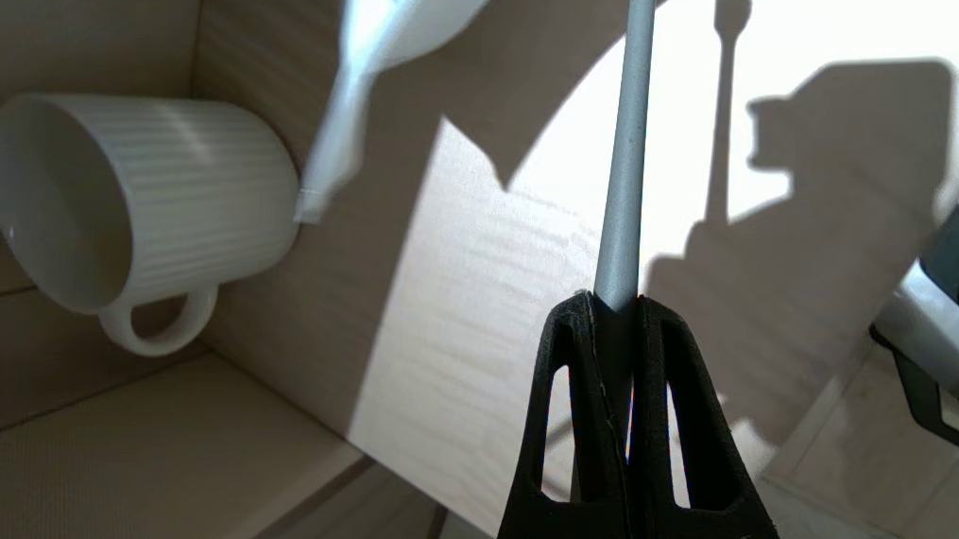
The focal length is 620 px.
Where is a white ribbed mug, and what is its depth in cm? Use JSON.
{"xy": [134, 216], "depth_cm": 23.6}
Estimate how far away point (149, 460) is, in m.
0.302
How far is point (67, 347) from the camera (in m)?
0.317
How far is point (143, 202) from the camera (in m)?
0.239
